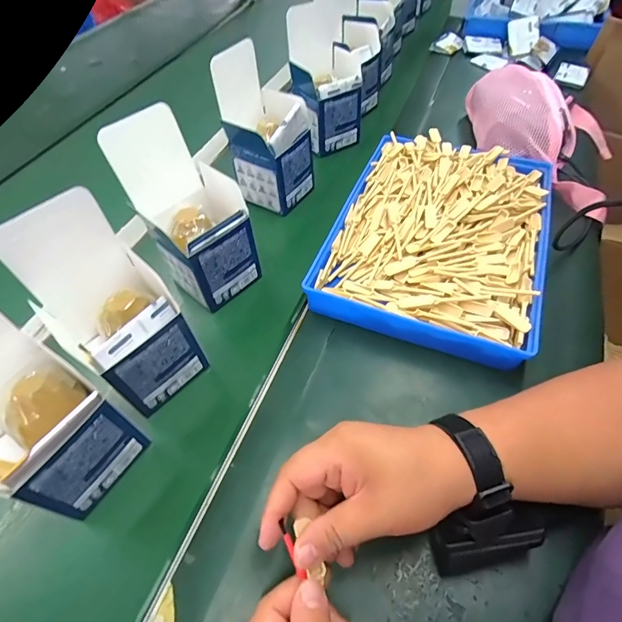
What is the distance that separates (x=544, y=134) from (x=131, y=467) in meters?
0.644

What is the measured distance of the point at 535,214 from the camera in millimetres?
472

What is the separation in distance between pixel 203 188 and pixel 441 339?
12.10 inches

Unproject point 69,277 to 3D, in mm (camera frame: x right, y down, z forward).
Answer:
(-205, -28, 332)

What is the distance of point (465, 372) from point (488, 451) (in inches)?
5.38

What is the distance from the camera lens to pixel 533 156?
1.739 feet

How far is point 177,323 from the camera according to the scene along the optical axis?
0.349 metres

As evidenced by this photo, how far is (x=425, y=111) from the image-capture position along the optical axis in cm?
71.5

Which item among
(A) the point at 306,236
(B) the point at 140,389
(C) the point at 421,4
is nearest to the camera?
(B) the point at 140,389

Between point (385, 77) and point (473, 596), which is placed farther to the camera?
point (385, 77)

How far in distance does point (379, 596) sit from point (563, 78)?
2.881 ft

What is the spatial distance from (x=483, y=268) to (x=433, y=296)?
6.9 centimetres

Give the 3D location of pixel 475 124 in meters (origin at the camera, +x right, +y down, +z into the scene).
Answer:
(0.261, -0.295, 0.621)

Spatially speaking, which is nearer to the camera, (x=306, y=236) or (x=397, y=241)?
(x=397, y=241)

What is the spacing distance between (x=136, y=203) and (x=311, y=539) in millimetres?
348

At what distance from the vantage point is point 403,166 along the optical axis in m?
0.534

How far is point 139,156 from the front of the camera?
15.32 inches

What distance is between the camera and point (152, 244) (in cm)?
43.7

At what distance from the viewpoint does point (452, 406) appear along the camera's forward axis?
1.227 ft

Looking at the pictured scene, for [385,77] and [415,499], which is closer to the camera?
[415,499]

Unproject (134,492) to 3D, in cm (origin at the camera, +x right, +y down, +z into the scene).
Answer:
(-16.0, 16.4, 35.4)

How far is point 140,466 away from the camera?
0.360m

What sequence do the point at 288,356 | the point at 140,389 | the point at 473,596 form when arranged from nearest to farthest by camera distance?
the point at 473,596 → the point at 140,389 → the point at 288,356
